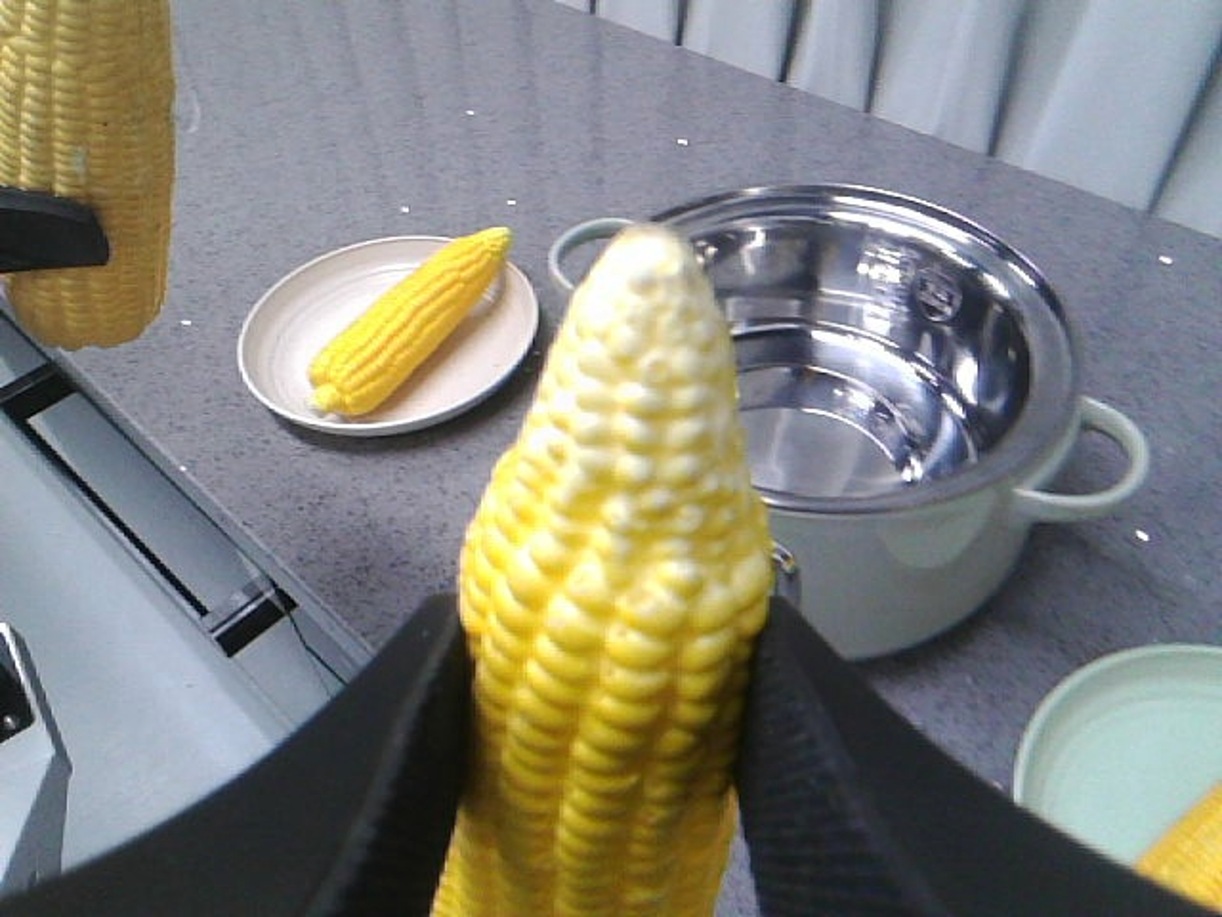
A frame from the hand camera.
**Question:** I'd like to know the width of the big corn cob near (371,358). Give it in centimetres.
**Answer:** Somewhere near 4.7cm.

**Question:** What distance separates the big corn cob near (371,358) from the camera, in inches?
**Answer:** Roughly 23.2in.

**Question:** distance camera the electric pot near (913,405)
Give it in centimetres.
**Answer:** That's 51.7cm.

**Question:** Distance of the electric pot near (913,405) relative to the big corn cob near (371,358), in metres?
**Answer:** 0.322m or so.

